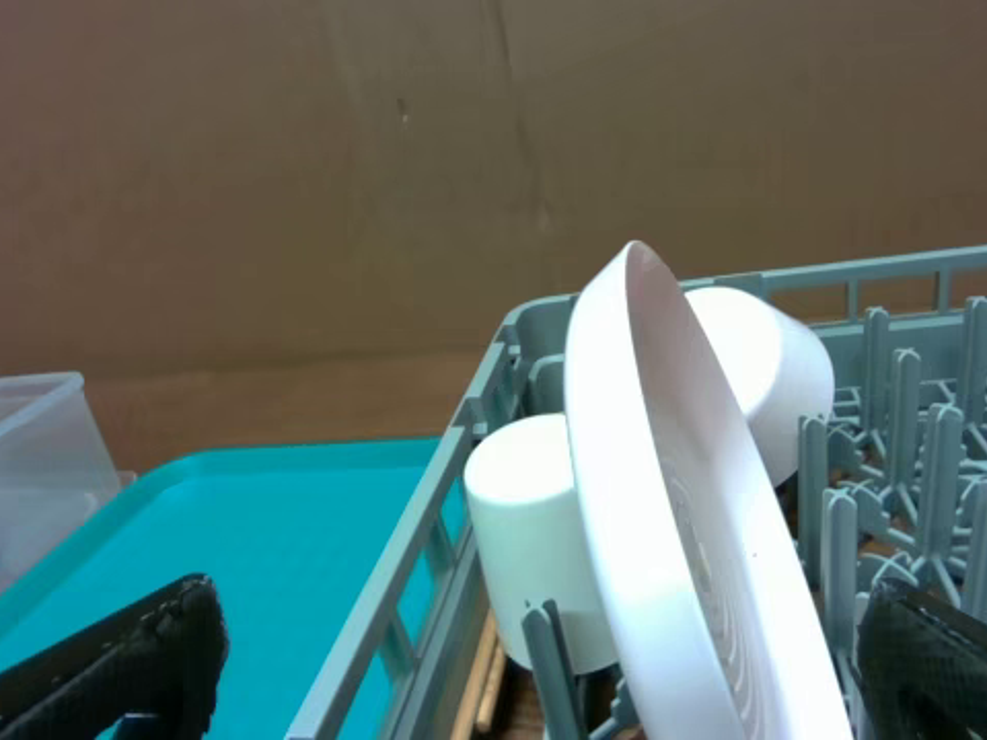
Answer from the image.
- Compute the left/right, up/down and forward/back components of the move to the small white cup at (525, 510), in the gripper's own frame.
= left: 0.6 cm / down: 7.6 cm / forward: 12.5 cm
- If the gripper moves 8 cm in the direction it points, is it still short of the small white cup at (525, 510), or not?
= yep
